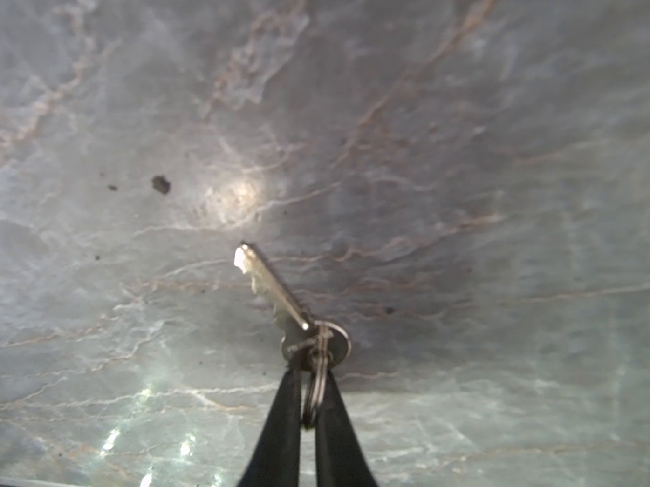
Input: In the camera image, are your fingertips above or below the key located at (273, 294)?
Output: below
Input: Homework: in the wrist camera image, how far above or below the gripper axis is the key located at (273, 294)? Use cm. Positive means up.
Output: 3.2
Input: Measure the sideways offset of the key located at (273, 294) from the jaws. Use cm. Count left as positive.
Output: 0.8
